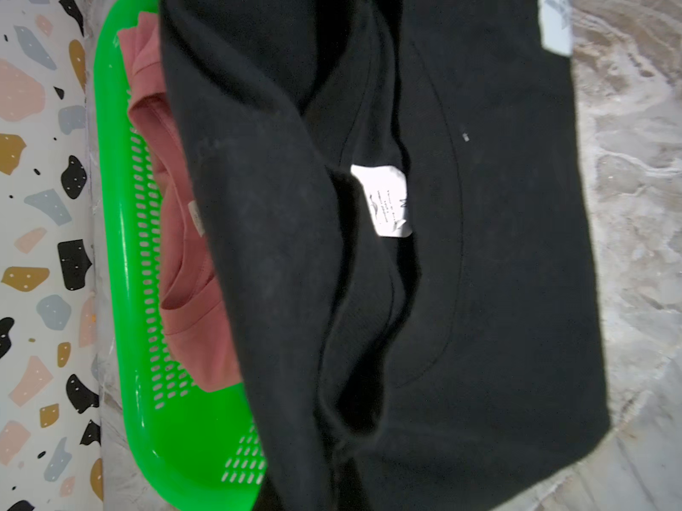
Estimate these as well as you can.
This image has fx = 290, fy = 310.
I'd like the distance from the camera to pixel (x=285, y=451). Answer: About 7.0 centimeters.
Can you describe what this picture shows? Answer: A black garment fills much of the view, partly covering a bright green plastic basket that holds a pink garment. Beneath them is a marbled grey and beige surface, and a white terrazzo-patterned surface with colored chips runs along the left side.
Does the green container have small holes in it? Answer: Yes, it does.
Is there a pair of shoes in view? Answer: No, there are no shoes in view.
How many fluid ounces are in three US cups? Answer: Three US cups hold 24 US fluid ounces.
